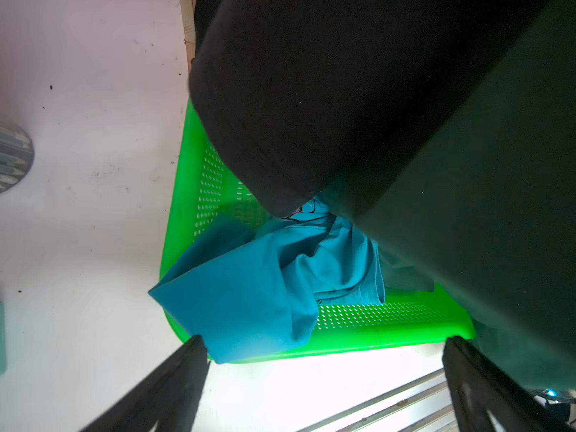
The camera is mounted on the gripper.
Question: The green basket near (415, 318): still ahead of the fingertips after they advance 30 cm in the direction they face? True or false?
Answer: False.

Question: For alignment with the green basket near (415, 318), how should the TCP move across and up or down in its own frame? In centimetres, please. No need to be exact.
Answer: Right by 10 cm, then down by 13 cm.

